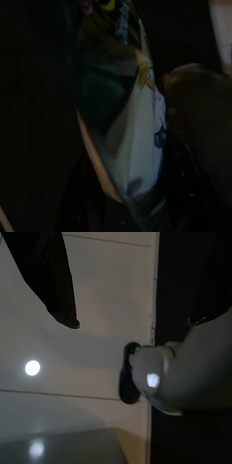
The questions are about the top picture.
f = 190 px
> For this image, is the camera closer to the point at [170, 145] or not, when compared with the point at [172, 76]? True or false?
True
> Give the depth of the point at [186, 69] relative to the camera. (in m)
~0.307 metres
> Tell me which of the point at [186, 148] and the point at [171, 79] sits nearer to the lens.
The point at [186, 148]
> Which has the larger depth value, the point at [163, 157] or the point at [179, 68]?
The point at [179, 68]
